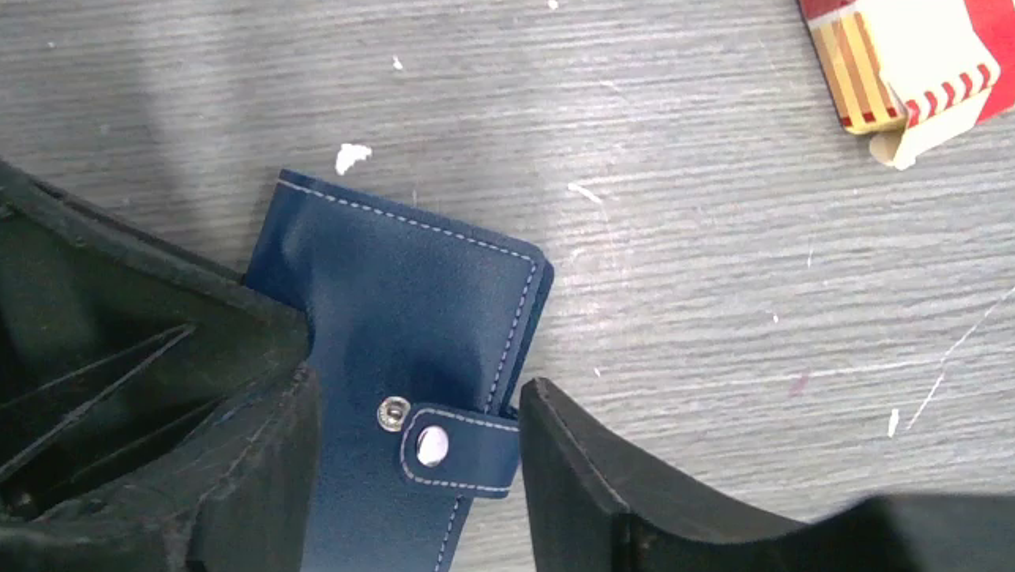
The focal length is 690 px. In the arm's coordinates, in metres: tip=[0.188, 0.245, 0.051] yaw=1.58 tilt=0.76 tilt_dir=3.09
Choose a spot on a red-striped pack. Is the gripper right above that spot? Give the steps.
Red-striped pack: at (952, 18)
Spot straight below the gripper: (414, 370)
Error right in the image ~ 0.136 m
Error up in the image ~ 0.091 m
Image right, in the arm's axes = (cos(yaw), sin(yaw)) = (cos(1.58), sin(1.58)) = (-0.009, 1.000)
Image up, in the arm's axes = (-sin(yaw), cos(yaw)) = (-1.000, -0.009)
Move = error right * image right + error up * image up = 0.136 * (-0.009, 1.000) + 0.091 * (-1.000, -0.009) = (-0.092, 0.135) m
Target = tip + move = (0.188, 0.245) + (-0.092, 0.135) = (0.096, 0.380) m
Distance to move = sqrt((-0.092)**2 + 0.135**2) = 0.163 m
Lined up (within 0.02 m)? 0.163 >= 0.02, so no
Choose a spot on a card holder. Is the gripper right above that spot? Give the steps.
Card holder: at (417, 289)
Spot straight below the gripper: (414, 370)
Error right in the image ~ 0.001 m
Error up in the image ~ 0.021 m
Image right, in the arm's axes = (cos(yaw), sin(yaw)) = (cos(1.58), sin(1.58)) = (-0.009, 1.000)
Image up, in the arm's axes = (-sin(yaw), cos(yaw)) = (-1.000, -0.009)
Move = error right * image right + error up * image up = 0.001 * (-0.009, 1.000) + 0.021 * (-1.000, -0.009) = (-0.021, 0.001) m
Target = tip + move = (0.188, 0.245) + (-0.021, 0.001) = (0.167, 0.246) m
Distance to move = sqrt((-0.021)**2 + 0.001**2) = 0.021 m
Lined up (within 0.02 m)? 0.021 >= 0.02, so no
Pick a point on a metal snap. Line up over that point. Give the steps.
Metal snap: at (393, 408)
Spot straight below the gripper: (414, 370)
Error right in the image ~ -0.005 m
Error up in the image ~ -0.009 m
Image right, in the arm's axes = (cos(yaw), sin(yaw)) = (cos(1.58), sin(1.58)) = (-0.009, 1.000)
Image up, in the arm's axes = (-sin(yaw), cos(yaw)) = (-1.000, -0.009)
Move = error right * image right + error up * image up = -0.005 * (-0.009, 1.000) + (-0.009) * (-1.000, -0.009) = (0.009, -0.005) m
Target = tip + move = (0.188, 0.245) + (0.009, -0.005) = (0.197, 0.240) m
Distance to move = sqrt(0.009**2 + (-0.005)**2) = 0.010 m
Lined up before moving (within 0.02 m)? 0.010 < 0.02, so yes
